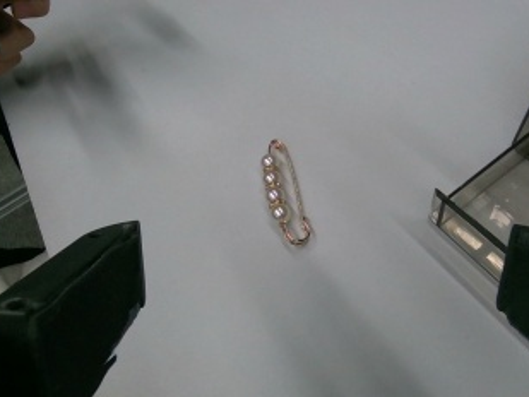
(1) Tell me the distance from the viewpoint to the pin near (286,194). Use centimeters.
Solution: 22 cm from the camera.
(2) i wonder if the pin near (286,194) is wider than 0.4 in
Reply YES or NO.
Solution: YES
